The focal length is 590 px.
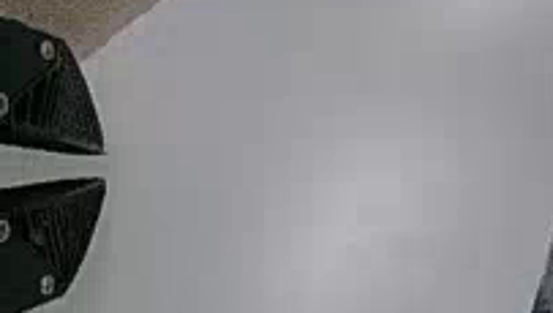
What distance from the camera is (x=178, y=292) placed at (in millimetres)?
275

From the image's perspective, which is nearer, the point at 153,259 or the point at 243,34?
the point at 153,259

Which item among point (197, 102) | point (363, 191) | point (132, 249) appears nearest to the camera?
point (132, 249)

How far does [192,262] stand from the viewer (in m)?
0.28

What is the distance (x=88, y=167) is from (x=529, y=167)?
0.40m

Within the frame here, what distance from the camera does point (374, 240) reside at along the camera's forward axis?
370 mm

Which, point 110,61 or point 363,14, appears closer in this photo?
point 110,61

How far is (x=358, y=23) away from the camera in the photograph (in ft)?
1.31

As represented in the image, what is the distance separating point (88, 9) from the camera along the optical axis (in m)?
0.28

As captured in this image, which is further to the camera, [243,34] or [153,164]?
[243,34]

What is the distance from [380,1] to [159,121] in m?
0.21

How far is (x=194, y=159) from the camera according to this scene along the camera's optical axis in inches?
11.66

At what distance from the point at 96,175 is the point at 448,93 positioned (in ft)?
0.96

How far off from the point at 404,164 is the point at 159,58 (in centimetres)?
19.1

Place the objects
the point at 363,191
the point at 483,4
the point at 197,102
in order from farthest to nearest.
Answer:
1. the point at 483,4
2. the point at 363,191
3. the point at 197,102

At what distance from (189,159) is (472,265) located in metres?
0.25

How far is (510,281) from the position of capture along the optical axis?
1.521 feet

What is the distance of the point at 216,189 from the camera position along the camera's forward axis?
0.30m

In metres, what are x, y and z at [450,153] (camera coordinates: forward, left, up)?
(0.444, -0.133, 0.002)

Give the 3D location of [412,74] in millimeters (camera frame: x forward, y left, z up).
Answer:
(430, -100, 60)

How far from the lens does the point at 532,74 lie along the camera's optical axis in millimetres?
554

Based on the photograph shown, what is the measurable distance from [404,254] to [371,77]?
120 millimetres

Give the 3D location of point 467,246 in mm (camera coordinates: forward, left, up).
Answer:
(435, -143, -67)
